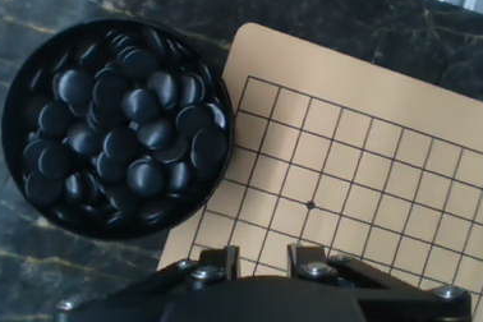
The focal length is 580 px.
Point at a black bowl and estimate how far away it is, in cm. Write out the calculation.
Pixel: (77, 184)
Edges: (36, 50), (196, 210)
Size in pixels = sqrt((196 - 36)^2 + (210 - 50)^2) = 226 px
True size ≈ 12.8 cm
Depth = focal length * true size / size in pixels = 580 * 12.8 / 226 = 32.8 cm
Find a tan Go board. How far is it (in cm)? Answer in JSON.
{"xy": [449, 189], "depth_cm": 40.5}
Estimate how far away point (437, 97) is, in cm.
40.3
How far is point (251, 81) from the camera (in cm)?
38.8
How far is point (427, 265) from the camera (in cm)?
40.5
